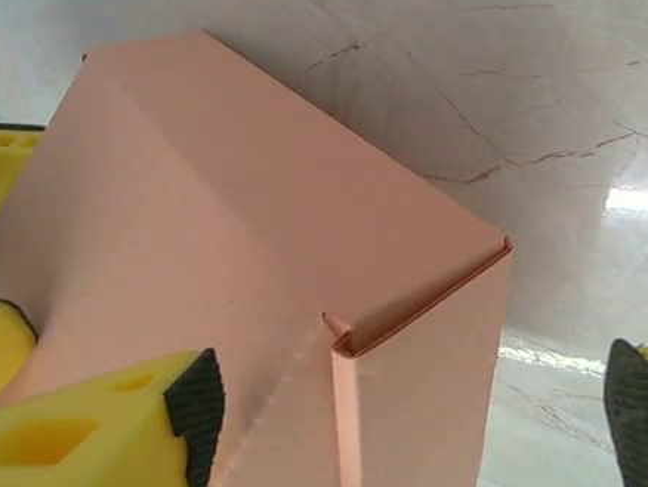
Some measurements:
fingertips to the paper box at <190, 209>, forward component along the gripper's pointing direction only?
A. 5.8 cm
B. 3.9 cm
B
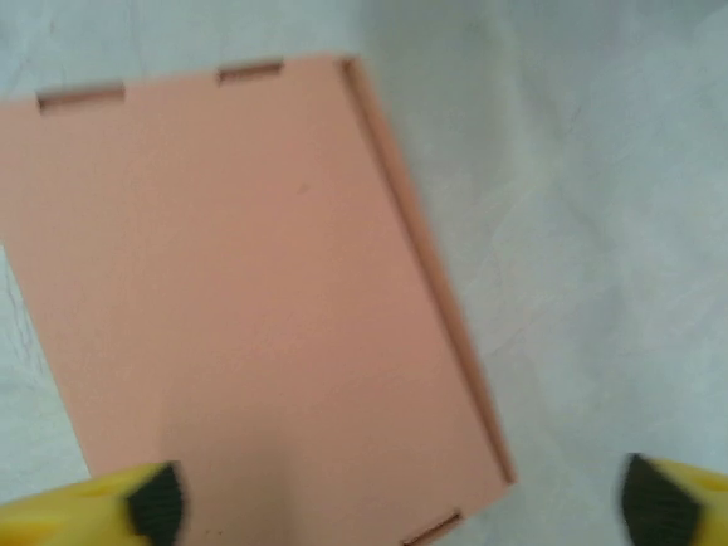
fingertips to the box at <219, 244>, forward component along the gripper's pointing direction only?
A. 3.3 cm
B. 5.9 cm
B
